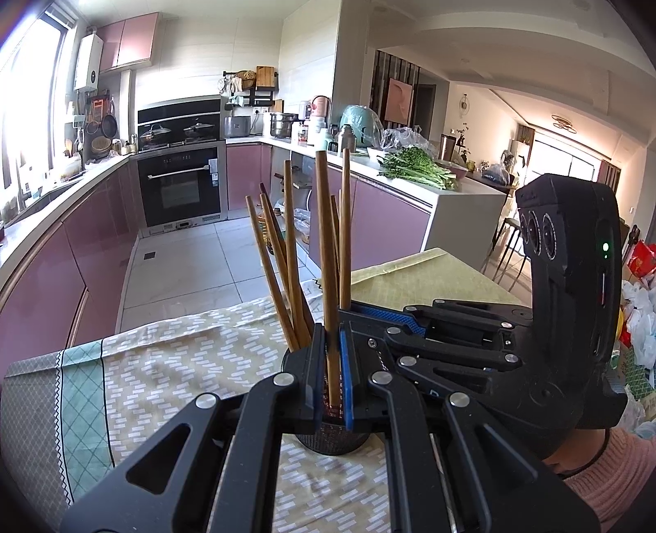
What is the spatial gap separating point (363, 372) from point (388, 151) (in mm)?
1115

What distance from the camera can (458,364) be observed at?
0.10 meters

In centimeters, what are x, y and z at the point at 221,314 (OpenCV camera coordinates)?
(-15.2, 6.7, 32.5)

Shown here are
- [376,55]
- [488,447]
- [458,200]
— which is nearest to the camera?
[488,447]

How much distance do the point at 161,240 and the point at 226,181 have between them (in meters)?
0.82

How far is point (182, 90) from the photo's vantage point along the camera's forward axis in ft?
5.95

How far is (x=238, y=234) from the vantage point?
2135 mm

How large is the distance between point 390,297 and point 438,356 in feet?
0.99

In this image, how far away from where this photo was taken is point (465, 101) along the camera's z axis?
12.085 ft

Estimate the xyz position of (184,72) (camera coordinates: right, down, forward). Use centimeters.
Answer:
(-150.5, -199.2, 170.5)

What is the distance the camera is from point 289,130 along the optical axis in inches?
75.93

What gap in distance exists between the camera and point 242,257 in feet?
6.01

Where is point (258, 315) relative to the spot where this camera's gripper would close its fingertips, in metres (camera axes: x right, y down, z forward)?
(-0.099, 0.033, 0.206)

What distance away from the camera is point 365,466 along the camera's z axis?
179 mm

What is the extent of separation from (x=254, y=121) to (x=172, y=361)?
9.167 ft

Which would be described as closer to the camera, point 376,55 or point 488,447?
point 488,447

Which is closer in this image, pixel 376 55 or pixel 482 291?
pixel 482 291

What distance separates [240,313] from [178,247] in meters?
1.93

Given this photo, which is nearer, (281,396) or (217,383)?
(281,396)

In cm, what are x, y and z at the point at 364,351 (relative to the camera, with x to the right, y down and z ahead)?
(1.4, 3.5, 9.8)

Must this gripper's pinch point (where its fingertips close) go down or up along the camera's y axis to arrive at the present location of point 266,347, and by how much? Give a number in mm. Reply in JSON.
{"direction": "down", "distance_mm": 65}

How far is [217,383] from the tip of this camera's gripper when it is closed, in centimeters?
19.0

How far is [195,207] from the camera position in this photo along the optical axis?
2.11 meters

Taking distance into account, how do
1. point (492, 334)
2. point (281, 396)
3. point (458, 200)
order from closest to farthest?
1. point (281, 396)
2. point (492, 334)
3. point (458, 200)

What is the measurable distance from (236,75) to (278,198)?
61.41 inches

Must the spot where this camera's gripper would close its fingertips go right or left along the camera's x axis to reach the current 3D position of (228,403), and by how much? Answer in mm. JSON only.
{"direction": "left", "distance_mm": 32}

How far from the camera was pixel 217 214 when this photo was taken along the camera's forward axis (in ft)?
7.46
